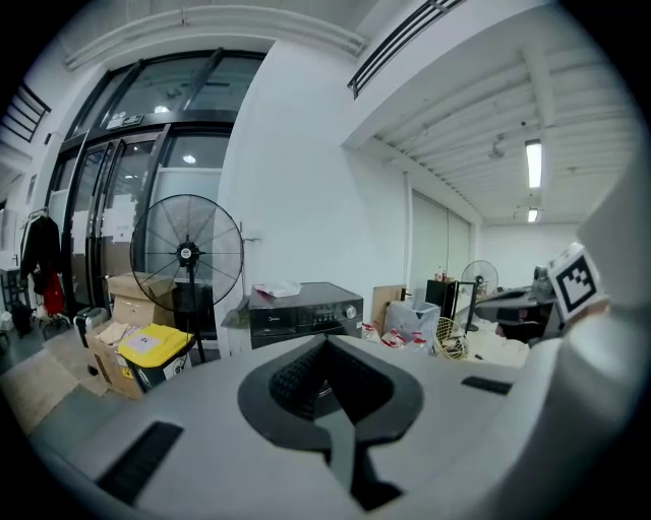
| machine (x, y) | (x=304, y=311) |
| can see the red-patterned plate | Nope. |
